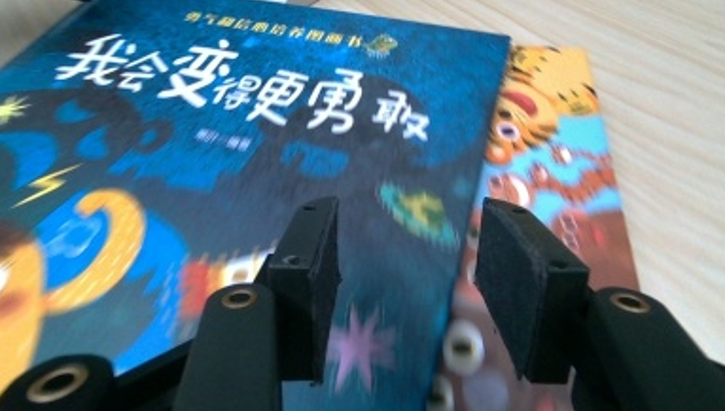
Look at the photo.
i need the depth for the point at (326, 224)
Measure in centimetres.
Approx. 8.2 centimetres
Now determine: the point at (587, 330) or the blue book at pixel (203, 142), which is farther from the camera?
The blue book at pixel (203, 142)
Measure how far the orange book at pixel (553, 161) and the blue book at pixel (203, 142) are from each other. Measure in centimetres.
Approx. 12.9 centimetres
What's the distance from my viewpoint to the orange book at pixel (553, 161)? Measure in centimetres.
Approx. 14.7 centimetres
